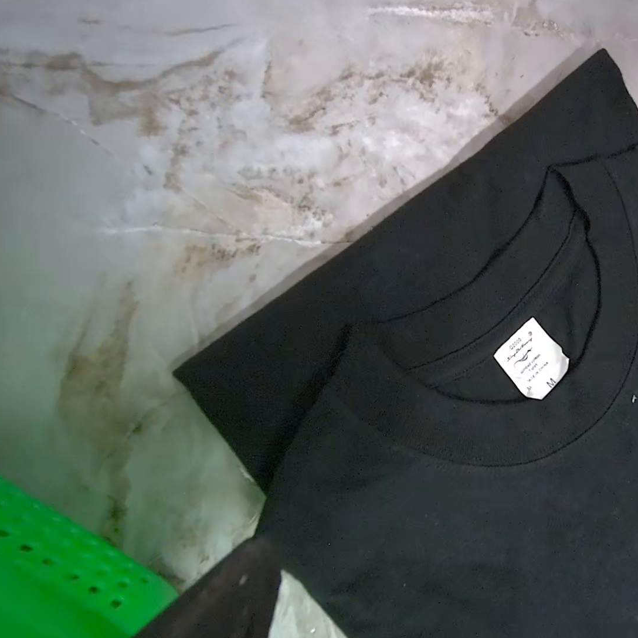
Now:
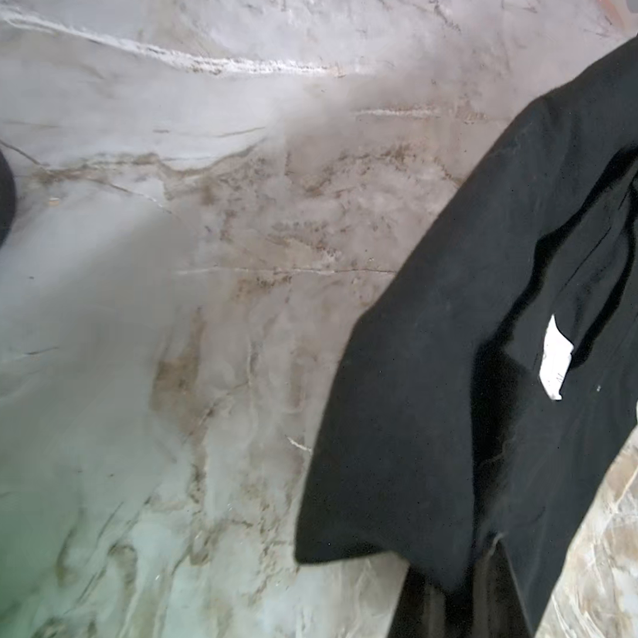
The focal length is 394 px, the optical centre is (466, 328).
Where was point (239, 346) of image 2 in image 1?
[182, 339]
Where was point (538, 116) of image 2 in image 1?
moved
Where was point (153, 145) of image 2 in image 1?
[76, 41]
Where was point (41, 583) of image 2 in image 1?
out of view
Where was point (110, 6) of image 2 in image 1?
out of view
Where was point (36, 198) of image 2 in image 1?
out of view
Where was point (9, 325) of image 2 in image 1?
out of view
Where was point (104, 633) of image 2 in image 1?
out of view
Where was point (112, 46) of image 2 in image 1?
out of view
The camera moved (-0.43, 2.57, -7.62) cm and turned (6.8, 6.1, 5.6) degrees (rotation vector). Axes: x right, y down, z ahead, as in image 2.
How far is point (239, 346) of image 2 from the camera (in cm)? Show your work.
In image 1: (182, 339)
Lens distortion: small
Without the rotation = (182, 339) rotated by (-6.8, -6.1, -5.6) degrees = (113, 422)
Shift in x = 113 - 239 = -126 px
Pixels from centre = 113 - 466 = -353 px
Depth = (focal length × move right - pixels from centre × move ahead) / shift = (394 × (-0.43) - (-353) × (-7.62)) / (-126) = (-169.42 - 2689.86) / (-126) = -2859.28 / (-126) = 22.7 cm
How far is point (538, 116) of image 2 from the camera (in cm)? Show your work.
In image 1: it moved, so can't triangulate
Depth ≈ 12.9 cm
